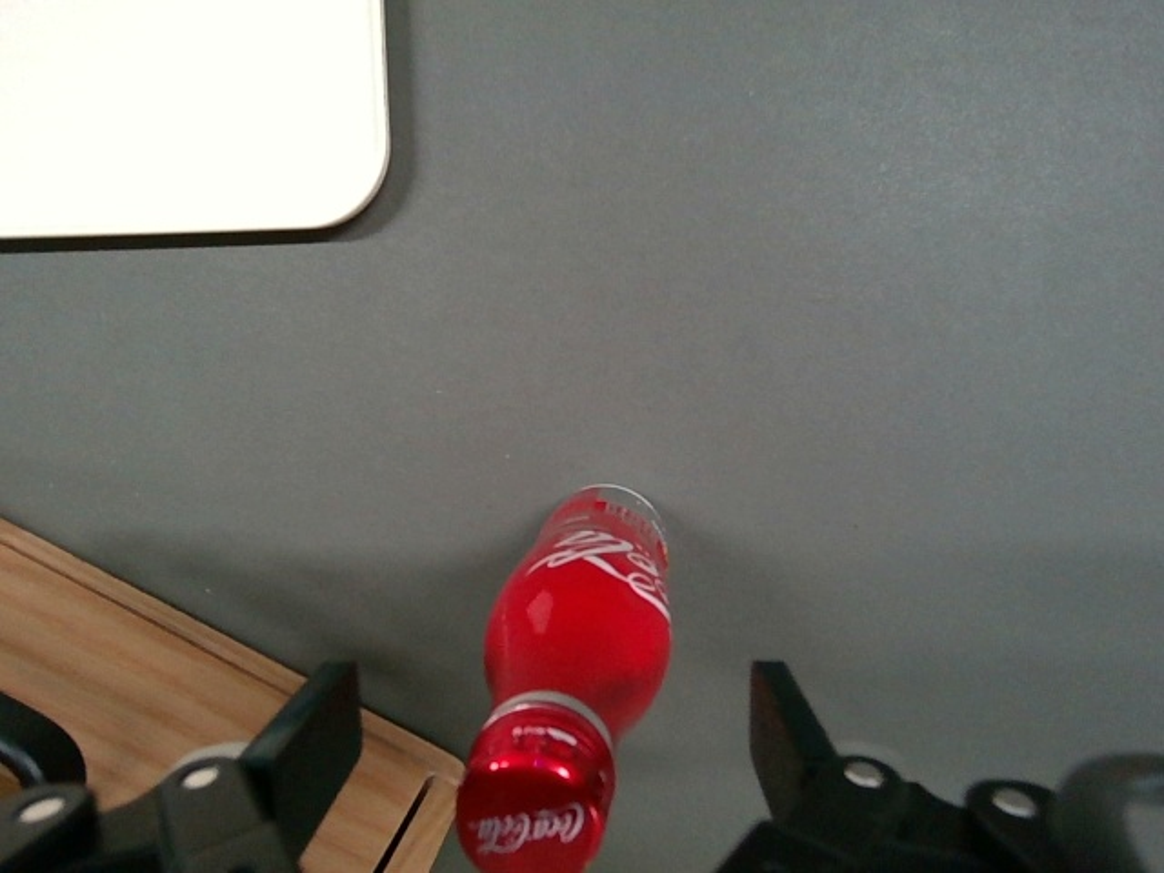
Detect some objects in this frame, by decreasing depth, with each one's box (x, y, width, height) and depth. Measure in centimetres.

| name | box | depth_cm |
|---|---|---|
| white rectangular board | [0, 0, 389, 238] | 29.9 |
| red Coca-Cola bottle | [457, 486, 214, 387] | 17.0 |

